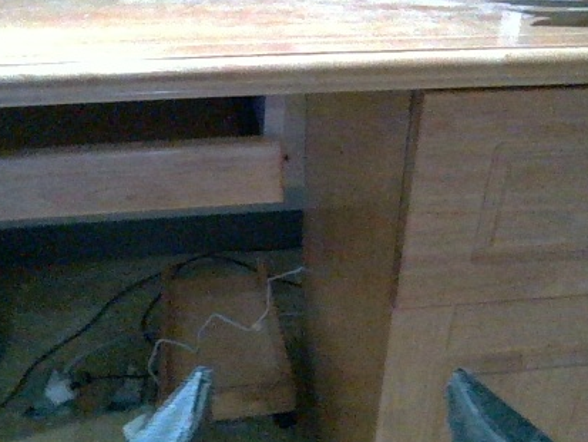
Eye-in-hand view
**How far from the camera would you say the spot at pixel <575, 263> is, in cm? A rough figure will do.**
Roughly 50 centimetres.

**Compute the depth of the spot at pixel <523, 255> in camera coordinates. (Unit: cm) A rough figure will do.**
Roughly 49 centimetres.

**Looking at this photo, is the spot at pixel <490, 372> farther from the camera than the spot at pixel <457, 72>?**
Yes.

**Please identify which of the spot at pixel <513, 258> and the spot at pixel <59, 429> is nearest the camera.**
The spot at pixel <513, 258>.

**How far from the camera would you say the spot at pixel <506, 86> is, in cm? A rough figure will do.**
Roughly 41 centimetres.

